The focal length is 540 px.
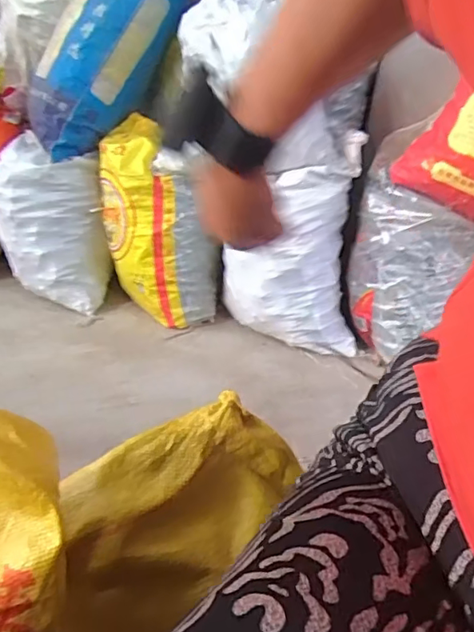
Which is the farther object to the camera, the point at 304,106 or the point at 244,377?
the point at 244,377

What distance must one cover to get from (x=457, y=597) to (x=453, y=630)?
0.02 metres

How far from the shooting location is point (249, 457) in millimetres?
543

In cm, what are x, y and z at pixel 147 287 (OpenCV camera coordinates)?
(-20.7, -6.6, 124.4)

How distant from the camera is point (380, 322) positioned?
46.99 inches

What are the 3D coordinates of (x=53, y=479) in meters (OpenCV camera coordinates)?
(-0.132, 0.118, 0.395)

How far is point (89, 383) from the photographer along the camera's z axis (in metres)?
1.07

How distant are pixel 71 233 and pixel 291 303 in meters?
0.53

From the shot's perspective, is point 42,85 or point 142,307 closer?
point 42,85

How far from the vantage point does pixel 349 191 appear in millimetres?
1204

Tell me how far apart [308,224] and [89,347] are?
54.5 cm

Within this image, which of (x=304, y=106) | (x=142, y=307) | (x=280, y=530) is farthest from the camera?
(x=142, y=307)

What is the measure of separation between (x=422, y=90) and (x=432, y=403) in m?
1.15

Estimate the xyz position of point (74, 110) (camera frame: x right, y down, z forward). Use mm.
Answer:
(-354, -448, 1161)

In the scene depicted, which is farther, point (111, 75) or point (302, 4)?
point (111, 75)

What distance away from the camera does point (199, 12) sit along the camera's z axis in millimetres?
1073

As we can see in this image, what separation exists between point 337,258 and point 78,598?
36.67 inches

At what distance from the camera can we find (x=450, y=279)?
1161 millimetres

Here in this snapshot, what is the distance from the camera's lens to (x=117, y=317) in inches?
50.53

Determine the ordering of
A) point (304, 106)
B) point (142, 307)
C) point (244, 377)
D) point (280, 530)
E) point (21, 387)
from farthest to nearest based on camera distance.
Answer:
point (142, 307) > point (244, 377) > point (21, 387) > point (304, 106) > point (280, 530)

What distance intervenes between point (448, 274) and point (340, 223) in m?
0.26

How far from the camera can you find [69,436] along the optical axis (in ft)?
3.11

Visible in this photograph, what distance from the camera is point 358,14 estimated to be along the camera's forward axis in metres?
0.35
